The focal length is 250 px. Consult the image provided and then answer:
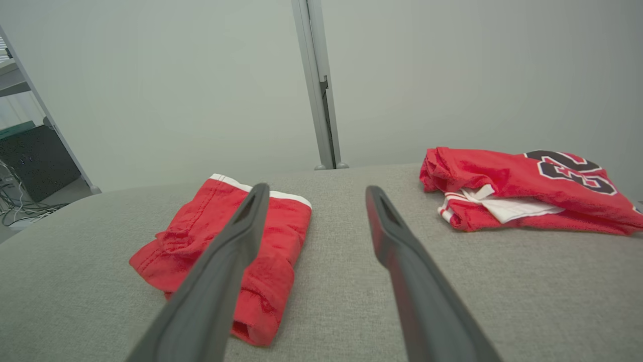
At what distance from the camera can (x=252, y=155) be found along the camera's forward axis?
0.826 m

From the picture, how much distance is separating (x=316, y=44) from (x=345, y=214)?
50.9 cm

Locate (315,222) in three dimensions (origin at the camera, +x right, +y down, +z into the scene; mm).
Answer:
(-6, 57, 321)

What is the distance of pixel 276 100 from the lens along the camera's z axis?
0.725m

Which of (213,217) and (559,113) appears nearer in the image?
(213,217)

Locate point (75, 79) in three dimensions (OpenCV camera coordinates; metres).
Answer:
(-0.828, -0.337, 0.793)

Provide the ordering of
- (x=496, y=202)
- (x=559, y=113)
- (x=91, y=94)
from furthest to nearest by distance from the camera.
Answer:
(x=91, y=94), (x=559, y=113), (x=496, y=202)

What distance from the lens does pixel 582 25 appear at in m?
0.526

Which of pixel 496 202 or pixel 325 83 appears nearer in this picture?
pixel 496 202

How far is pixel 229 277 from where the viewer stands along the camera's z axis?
0.067 m

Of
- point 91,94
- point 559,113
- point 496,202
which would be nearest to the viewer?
point 496,202

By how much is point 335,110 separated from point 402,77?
0.199m

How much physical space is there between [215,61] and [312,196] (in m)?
0.557

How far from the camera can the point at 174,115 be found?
2.632ft

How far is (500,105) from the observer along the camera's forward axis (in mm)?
640

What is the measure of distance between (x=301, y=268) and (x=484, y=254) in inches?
7.20

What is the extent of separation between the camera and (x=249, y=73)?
70.0 centimetres

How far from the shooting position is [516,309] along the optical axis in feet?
0.617

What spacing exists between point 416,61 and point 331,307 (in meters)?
0.627

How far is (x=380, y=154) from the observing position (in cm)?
75.9

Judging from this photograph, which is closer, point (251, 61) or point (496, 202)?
point (496, 202)

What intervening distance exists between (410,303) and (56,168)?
2626 millimetres

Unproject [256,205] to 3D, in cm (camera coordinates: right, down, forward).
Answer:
(-2.4, 1.0, 9.2)
